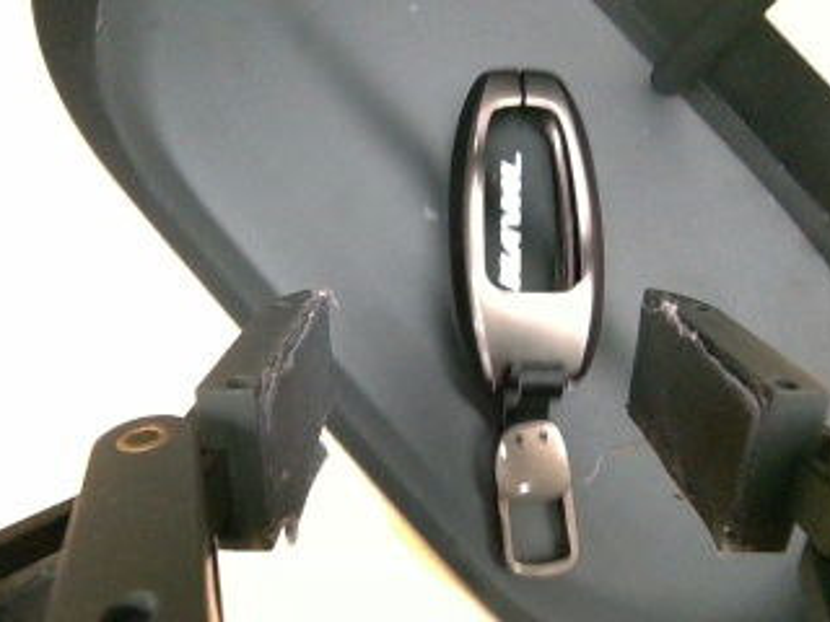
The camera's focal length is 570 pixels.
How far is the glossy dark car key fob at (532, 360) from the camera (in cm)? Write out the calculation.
True size ≈ 13.8 cm
Edge pixels: (517, 73), (544, 575)
Size in pixels = √((544 − 517)² + (575 − 73)²) = 503 px
Depth = focal length × true size / size in pixels = 570 × 13.8 / 503 = 15.6 cm
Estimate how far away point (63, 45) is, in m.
0.16
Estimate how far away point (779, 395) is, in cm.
6.7
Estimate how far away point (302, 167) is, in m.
0.16
